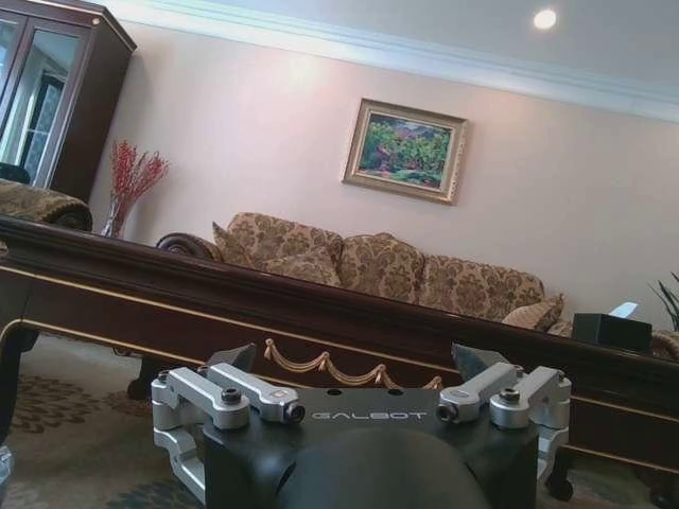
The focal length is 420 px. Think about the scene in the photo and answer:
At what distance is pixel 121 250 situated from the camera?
811 millimetres

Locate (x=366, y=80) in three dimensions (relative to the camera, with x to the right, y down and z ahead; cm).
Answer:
(23.7, -133.4, 311.3)

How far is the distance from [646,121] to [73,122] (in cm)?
401.7

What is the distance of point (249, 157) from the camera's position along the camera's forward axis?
3063mm

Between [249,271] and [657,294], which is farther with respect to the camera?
[657,294]

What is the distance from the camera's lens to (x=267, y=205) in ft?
9.886

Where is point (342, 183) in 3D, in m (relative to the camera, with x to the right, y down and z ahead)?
(0.052, -0.532, 3.017)

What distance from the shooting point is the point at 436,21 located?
2862 mm

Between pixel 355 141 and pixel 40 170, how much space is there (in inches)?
82.87

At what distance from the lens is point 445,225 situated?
9.700 ft

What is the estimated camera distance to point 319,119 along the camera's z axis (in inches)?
121.42

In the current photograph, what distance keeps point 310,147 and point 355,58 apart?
0.783m

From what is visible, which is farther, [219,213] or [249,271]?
[219,213]

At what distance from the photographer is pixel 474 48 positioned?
3.041 metres

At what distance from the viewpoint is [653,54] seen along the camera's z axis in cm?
272.8

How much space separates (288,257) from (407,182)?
106.3cm

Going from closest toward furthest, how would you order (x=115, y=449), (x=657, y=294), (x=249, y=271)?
1. (x=249, y=271)
2. (x=115, y=449)
3. (x=657, y=294)
